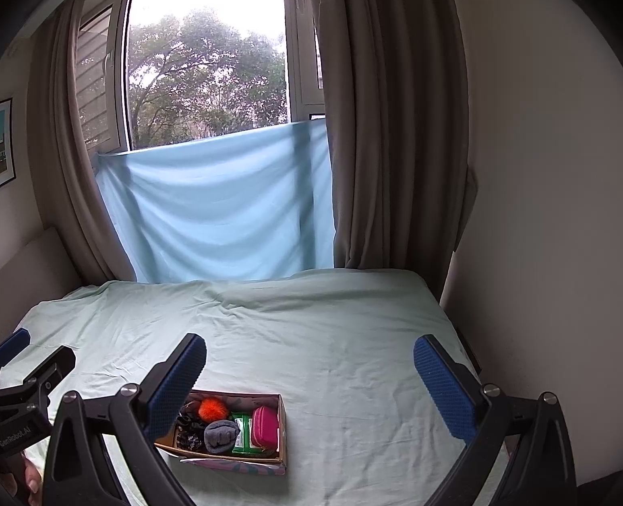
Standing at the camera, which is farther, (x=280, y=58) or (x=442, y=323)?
(x=280, y=58)

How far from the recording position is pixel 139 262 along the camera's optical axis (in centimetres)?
120.0

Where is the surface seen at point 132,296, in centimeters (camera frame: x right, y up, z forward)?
(-84.7, -19.2, 93.2)

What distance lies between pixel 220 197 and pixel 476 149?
3.619ft

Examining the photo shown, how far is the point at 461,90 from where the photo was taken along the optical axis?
0.64 m

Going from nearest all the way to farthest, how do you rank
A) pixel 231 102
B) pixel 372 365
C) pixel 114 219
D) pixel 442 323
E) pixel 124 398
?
pixel 124 398, pixel 372 365, pixel 442 323, pixel 231 102, pixel 114 219

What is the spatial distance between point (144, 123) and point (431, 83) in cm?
128.6

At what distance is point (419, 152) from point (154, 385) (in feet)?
3.35

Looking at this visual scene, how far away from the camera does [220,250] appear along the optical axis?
1.19m

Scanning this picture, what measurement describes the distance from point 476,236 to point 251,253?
40.43 inches

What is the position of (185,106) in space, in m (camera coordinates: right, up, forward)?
(-0.577, 0.690, 0.892)

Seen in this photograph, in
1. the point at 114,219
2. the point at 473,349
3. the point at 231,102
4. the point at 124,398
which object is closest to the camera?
the point at 124,398

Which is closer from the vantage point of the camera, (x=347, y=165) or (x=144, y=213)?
(x=347, y=165)

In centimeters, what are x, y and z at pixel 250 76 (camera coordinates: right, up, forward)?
(-26.1, 78.6, 86.3)

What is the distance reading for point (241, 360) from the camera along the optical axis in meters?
0.68

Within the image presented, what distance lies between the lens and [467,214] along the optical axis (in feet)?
2.77

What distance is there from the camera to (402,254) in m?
1.05

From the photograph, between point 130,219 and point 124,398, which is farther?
point 130,219

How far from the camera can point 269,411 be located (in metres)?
0.48

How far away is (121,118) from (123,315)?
974 mm

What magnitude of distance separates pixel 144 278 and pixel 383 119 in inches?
58.73

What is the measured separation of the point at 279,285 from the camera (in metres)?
0.92

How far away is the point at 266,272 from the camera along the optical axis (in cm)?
126.9
